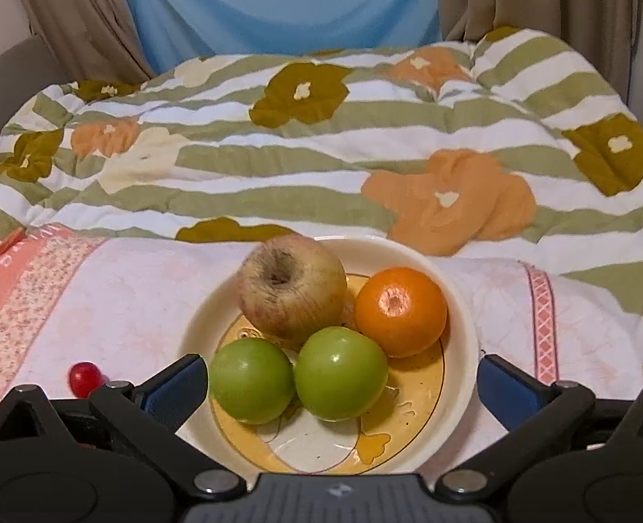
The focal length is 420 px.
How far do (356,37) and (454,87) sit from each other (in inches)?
23.71

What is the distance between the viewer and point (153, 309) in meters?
0.355

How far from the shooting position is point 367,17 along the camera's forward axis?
1264 mm

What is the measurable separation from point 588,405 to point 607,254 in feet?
1.728

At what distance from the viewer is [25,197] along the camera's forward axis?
36.13 inches

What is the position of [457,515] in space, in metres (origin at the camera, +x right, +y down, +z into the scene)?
(0.018, 0.035, 0.049)

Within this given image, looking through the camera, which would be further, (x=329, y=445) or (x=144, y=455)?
(x=329, y=445)

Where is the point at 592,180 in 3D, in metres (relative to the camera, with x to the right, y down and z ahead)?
(0.459, -0.138, 0.602)

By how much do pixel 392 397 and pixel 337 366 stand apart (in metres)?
0.055

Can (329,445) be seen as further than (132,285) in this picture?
No

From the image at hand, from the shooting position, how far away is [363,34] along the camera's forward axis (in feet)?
4.291

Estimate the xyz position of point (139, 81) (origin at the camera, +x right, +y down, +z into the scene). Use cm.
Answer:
(-72.1, -70.1, 144.5)

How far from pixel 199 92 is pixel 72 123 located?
42.7 centimetres

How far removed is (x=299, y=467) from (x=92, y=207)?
2.843 ft

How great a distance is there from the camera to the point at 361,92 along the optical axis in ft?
2.695

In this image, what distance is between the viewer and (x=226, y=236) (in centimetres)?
69.0

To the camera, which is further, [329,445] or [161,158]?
[161,158]

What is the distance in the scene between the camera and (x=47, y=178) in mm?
968

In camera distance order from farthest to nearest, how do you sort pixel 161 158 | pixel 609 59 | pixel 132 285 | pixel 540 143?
pixel 609 59, pixel 161 158, pixel 540 143, pixel 132 285

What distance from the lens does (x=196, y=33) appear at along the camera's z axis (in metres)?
1.406

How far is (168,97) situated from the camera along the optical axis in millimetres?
1181

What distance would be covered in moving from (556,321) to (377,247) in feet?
0.470

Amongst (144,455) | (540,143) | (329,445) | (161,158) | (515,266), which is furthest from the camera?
(161,158)
